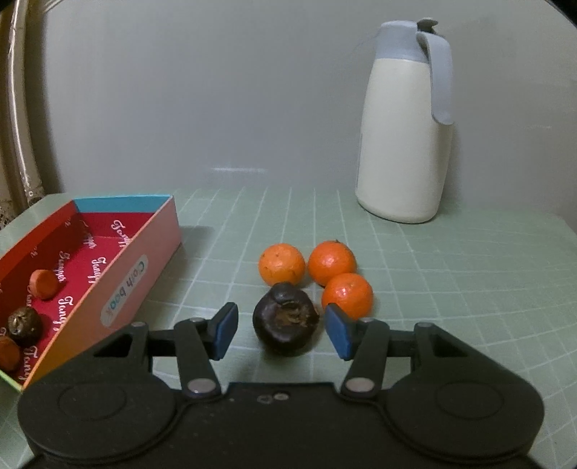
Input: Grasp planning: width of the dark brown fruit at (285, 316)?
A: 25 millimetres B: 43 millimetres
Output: B
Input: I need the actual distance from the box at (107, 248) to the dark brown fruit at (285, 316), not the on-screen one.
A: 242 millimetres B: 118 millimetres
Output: A
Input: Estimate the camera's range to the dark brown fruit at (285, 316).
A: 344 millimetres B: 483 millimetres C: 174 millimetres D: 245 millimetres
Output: C
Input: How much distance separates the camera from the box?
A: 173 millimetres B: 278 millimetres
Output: B
